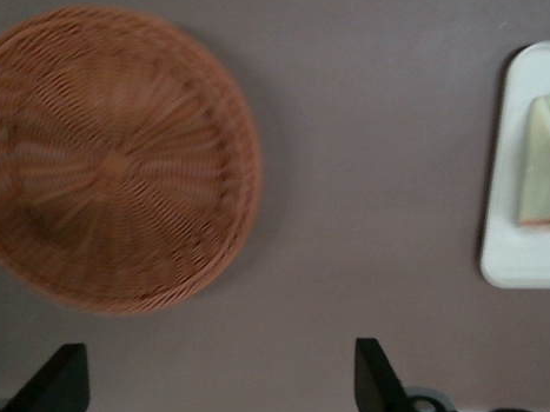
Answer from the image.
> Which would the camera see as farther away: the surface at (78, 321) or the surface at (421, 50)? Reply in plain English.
I think the surface at (78, 321).
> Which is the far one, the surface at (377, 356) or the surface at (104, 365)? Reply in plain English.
The surface at (104, 365) is further.
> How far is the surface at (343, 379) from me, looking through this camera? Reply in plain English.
Around 22.0 inches.
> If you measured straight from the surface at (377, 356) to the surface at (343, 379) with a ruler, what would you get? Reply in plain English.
The distance is about 18.2 inches.
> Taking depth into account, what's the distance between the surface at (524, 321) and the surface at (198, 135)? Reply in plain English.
Around 17.1 inches.
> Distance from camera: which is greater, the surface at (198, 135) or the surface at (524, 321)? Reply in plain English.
The more distant is the surface at (524, 321).
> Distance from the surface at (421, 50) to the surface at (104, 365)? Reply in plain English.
Around 19.8 inches, point to point.
